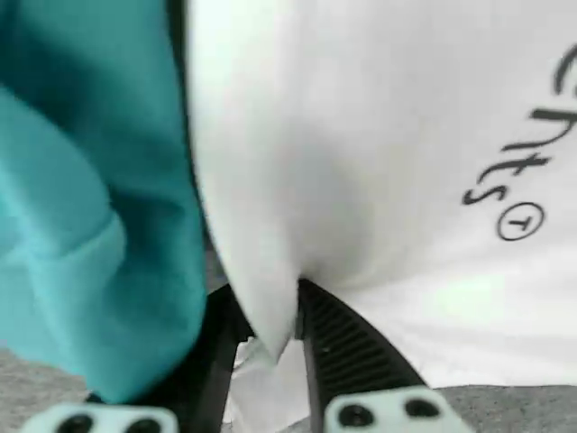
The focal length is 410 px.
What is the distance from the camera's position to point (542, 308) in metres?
0.134

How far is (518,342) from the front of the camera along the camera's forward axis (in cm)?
13.8

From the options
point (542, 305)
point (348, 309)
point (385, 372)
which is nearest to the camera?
point (385, 372)

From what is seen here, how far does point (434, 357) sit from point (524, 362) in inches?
1.18

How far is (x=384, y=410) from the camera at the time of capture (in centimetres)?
7.4

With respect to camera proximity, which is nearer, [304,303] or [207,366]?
[207,366]

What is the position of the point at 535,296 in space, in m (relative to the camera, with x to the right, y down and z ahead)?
(0.083, 0.027, 0.132)

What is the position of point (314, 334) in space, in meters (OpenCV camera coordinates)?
(0.008, 0.029, 0.099)

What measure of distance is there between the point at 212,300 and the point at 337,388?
44 millimetres

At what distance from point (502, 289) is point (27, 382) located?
149mm

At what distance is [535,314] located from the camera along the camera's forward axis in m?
0.134

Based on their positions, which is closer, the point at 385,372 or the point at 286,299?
the point at 385,372

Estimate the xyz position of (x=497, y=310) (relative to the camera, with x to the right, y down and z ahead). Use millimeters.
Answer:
(72, 32, 135)

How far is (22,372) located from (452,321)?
13.3 cm

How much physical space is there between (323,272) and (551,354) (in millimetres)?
83

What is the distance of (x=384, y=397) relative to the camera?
76mm

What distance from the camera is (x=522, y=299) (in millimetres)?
133

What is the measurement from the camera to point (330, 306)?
0.356 feet

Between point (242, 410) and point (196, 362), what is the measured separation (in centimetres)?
6.6

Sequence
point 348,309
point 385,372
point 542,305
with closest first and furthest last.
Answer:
point 385,372, point 348,309, point 542,305

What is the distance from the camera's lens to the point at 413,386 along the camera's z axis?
80 millimetres

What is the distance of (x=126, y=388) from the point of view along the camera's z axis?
3.09 inches
